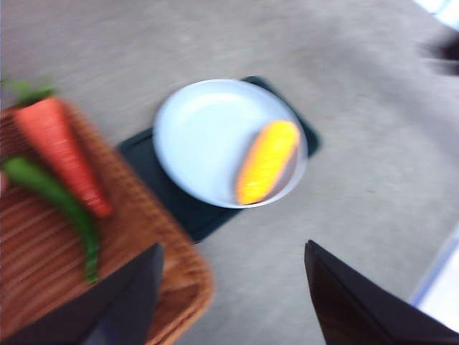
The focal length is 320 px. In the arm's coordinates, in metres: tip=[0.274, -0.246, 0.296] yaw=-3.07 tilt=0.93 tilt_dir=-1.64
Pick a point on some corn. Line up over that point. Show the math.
Corn: at (267, 162)
Going straight down, the gripper lands at: (190, 334)
Offset right in the picture ≈ 0.083 m
Offset up in the picture ≈ 0.195 m
Picture right, in the arm's axes = (cos(yaw), sin(yaw)) = (cos(-3.07), sin(-3.07)) = (-0.997, -0.072)
Picture up, in the arm's axes = (-sin(yaw), cos(yaw)) = (0.072, -0.997)
Move = offset right × picture right + offset up × picture up = 0.083 × (-0.997, -0.072) + 0.195 × (0.072, -0.997) = (-0.069, -0.200) m
Goal = tip + move = (0.274, -0.246) + (-0.069, -0.200) = (0.205, -0.446) m
Length of the move = √((-0.069)² + (-0.200)²) = 0.212 m
Lined up already (within 0.02 m)? 0.212 ≥ 0.02, so no
